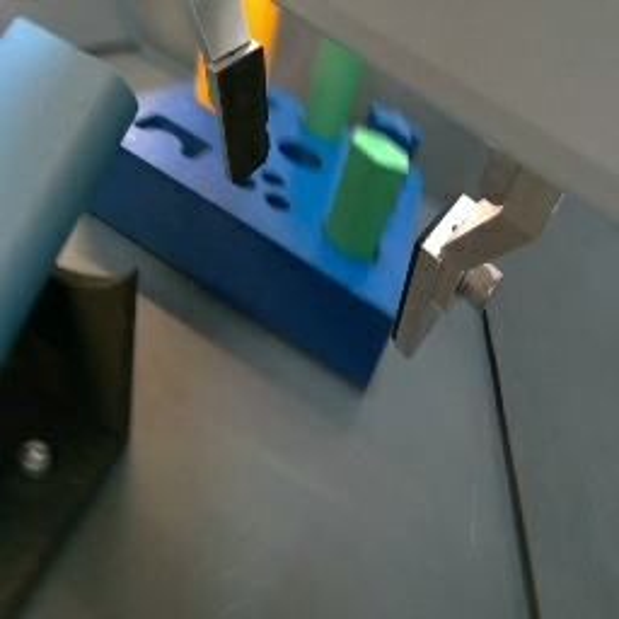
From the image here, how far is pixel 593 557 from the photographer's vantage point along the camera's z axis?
0.614 feet

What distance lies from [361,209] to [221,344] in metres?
0.107

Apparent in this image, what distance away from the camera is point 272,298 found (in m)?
0.246

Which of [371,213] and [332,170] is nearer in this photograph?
[371,213]

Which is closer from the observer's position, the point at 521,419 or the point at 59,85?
the point at 59,85

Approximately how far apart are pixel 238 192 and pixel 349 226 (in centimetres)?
7.6

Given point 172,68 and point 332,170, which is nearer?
point 332,170

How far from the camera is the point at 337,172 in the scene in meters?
0.330

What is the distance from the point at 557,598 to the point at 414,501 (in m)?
0.072

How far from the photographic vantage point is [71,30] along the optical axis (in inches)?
16.79

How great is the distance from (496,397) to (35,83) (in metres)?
0.318

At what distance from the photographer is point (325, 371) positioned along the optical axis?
0.823 ft

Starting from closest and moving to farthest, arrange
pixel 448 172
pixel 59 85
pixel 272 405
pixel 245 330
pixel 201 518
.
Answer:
pixel 59 85 → pixel 201 518 → pixel 272 405 → pixel 245 330 → pixel 448 172

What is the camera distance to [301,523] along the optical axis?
7.16 inches

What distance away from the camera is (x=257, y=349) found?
0.243 metres

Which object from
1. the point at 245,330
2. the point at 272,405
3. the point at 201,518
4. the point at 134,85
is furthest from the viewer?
the point at 134,85

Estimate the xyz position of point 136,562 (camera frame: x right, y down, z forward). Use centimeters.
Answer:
(-6.6, 7.6, 15.0)

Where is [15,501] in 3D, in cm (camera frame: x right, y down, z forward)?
(-10.9, 5.5, 14.2)

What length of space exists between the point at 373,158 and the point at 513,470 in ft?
0.575

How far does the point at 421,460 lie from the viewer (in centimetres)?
23.0

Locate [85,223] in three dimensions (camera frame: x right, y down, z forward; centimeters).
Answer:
(-15.2, -4.5, 26.4)

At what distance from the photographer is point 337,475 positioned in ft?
0.673

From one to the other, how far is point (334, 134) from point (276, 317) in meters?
0.185
